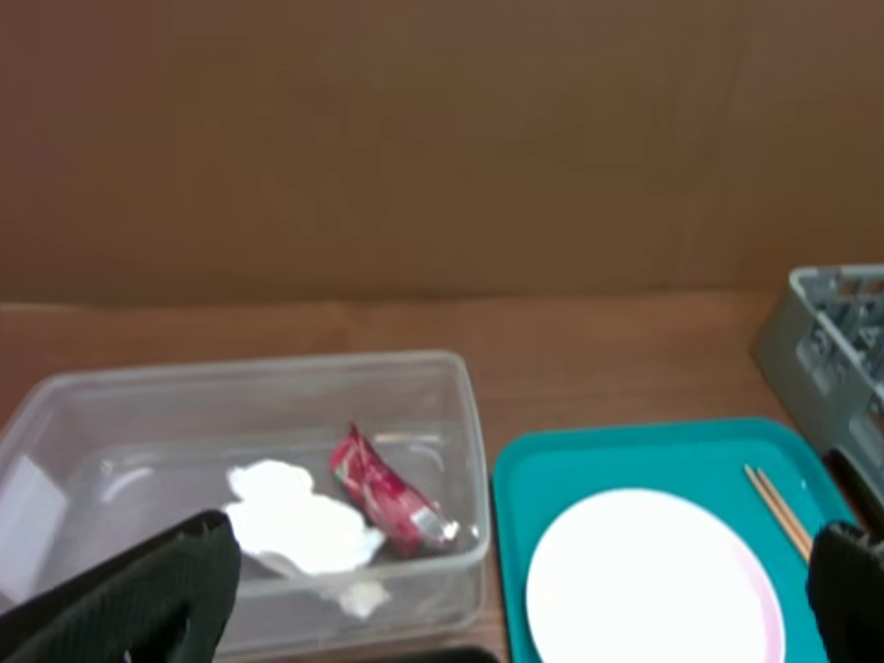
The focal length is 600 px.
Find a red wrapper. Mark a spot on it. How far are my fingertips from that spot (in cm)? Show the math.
Where the fingertips would meet: pixel (521, 545), depth ≈ 9.5 cm
Red wrapper: pixel (407, 516), depth ≈ 46.7 cm
Ahead = object depth - fingertip depth = 46.7 - 9.5 = 37.2 cm
Right of the fingertips ≈ -9.2 cm
Down from the fingertips ≈ 10.9 cm
Distance = sqrt(ahead^2 + right^2 + down^2) = sqrt(37.2^2 + (-9.2)^2 + 10.9^2) = 39.8 cm
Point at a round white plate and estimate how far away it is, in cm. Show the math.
Pixel: (649, 590)
Opposite edges: (529, 575), (767, 575)
Apparent size = 767 - 529 = 238 px
Actual size ≈ 18.1 cm
Depth = focal length * actual size / apparent size = 600 * 18.1 / 238 = 45.6 cm
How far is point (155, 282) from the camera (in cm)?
64.2
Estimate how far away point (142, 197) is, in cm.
57.6
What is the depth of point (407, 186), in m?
0.61
